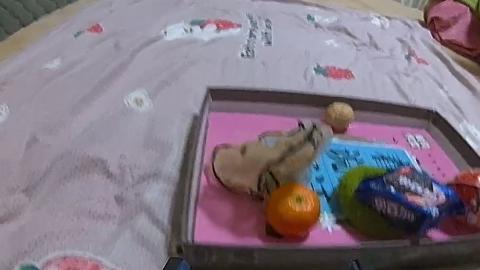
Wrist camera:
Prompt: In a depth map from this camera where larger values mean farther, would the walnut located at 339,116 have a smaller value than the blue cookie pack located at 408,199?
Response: no

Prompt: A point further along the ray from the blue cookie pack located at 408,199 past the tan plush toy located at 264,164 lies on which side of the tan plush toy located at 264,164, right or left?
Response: left

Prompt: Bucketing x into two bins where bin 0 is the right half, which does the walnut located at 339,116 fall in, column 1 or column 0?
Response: column 0

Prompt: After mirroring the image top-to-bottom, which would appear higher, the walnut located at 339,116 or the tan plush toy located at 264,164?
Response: the tan plush toy

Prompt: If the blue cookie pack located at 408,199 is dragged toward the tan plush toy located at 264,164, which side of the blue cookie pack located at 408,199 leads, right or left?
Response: left

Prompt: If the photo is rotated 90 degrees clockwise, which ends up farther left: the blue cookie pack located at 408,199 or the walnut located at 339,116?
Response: the blue cookie pack

